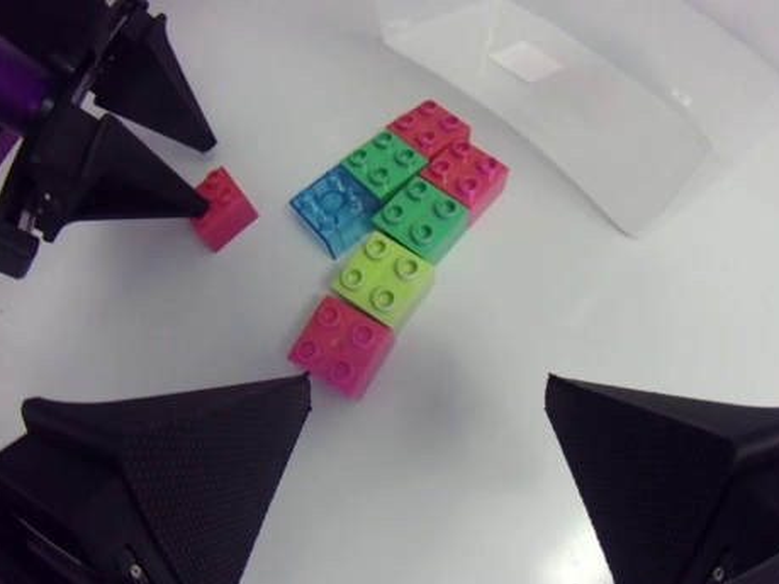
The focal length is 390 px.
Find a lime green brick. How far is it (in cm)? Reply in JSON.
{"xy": [386, 277], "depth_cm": 15.8}
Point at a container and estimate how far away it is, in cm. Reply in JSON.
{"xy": [642, 85], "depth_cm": 23.7}
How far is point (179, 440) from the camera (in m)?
0.047
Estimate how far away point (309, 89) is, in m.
0.226
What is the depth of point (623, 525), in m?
0.061
